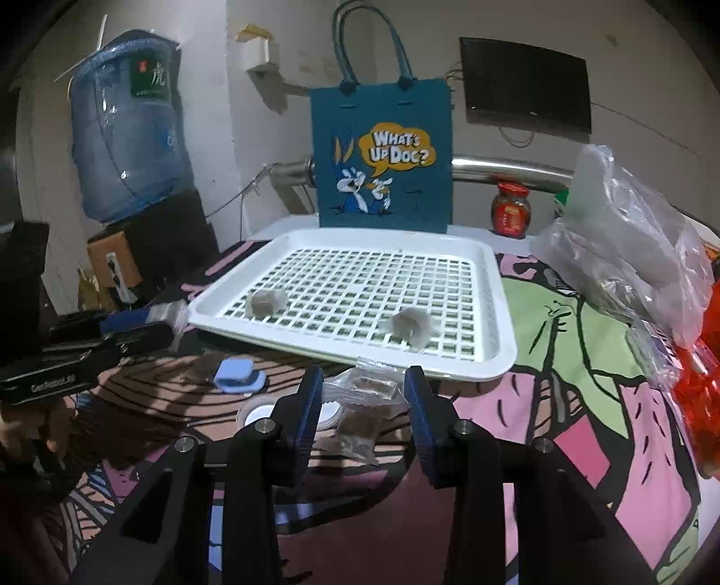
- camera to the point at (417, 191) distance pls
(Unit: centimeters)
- Around 46.0 centimeters.
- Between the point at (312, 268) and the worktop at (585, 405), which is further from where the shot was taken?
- The point at (312, 268) is the farther one.
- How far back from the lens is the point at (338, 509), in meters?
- Maybe 0.128 meters.
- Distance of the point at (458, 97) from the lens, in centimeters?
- Around 115.4 centimeters.
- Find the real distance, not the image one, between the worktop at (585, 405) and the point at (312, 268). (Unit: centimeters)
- About 34.8 centimeters.
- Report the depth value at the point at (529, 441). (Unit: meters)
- Its depth is about 0.148 meters.
